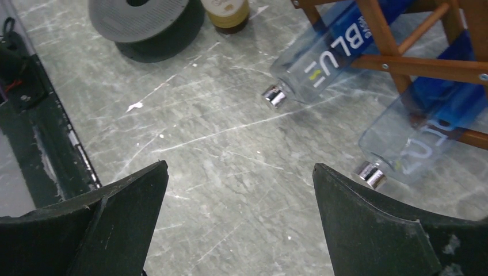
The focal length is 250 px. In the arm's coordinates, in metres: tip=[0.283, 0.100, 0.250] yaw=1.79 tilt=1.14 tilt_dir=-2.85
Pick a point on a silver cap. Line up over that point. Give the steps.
Silver cap: pixel (368, 175)
Spot straight below the gripper: (271, 189)
Gap right in the picture ≈ 0.118 m
Gap up in the picture ≈ 0.011 m
Picture right, in the arm's axes = (cos(yaw), sin(yaw)) = (cos(1.79), sin(1.79)) = (-0.217, 0.976)
Picture up, in the arm's axes = (-sin(yaw), cos(yaw)) = (-0.976, -0.217)
Move = gap right * picture right + gap up * picture up = 0.118 * (-0.217, 0.976) + 0.011 * (-0.976, -0.217) = (-0.036, 0.113) m
New position = tip + move = (0.283, 0.100) + (-0.036, 0.113) = (0.247, 0.213) m
Distance to move = sqrt((-0.036)^2 + 0.113^2) = 0.119 m
Lined up before the move (within 0.02 m)? 0.119 >= 0.02, so no
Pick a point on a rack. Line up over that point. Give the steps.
Rack: pixel (402, 66)
Spot straight below the gripper: (271, 189)
Gap right in the picture ≈ 0.166 m
Gap up in the picture ≈ 0.134 m
Picture right, in the arm's axes = (cos(yaw), sin(yaw)) = (cos(1.79), sin(1.79)) = (-0.217, 0.976)
Picture up, in the arm's axes = (-sin(yaw), cos(yaw)) = (-0.976, -0.217)
Move = gap right * picture right + gap up * picture up = 0.166 * (-0.217, 0.976) + 0.134 * (-0.976, -0.217) = (-0.167, 0.133) m
New position = tip + move = (0.283, 0.100) + (-0.167, 0.133) = (0.116, 0.233) m
Distance to move = sqrt((-0.167)^2 + 0.133^2) = 0.213 m
Lined up before the move (within 0.02 m)? 0.213 >= 0.02, so no
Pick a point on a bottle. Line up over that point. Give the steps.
Bottle: pixel (228, 11)
Spot straight below the gripper: (271, 189)
Gap right in the picture ≈ -0.057 m
Gap up in the picture ≈ 0.280 m
Picture right, in the arm's axes = (cos(yaw), sin(yaw)) = (cos(1.79), sin(1.79)) = (-0.217, 0.976)
Picture up, in the arm's axes = (-sin(yaw), cos(yaw)) = (-0.976, -0.217)
Move = gap right * picture right + gap up * picture up = -0.057 * (-0.217, 0.976) + 0.280 * (-0.976, -0.217) = (-0.261, -0.116) m
New position = tip + move = (0.283, 0.100) + (-0.261, -0.116) = (0.022, -0.016) m
Distance to move = sqrt((-0.261)^2 + (-0.116)^2) = 0.286 m
Lined up before the move (within 0.02 m)? 0.286 >= 0.02, so no
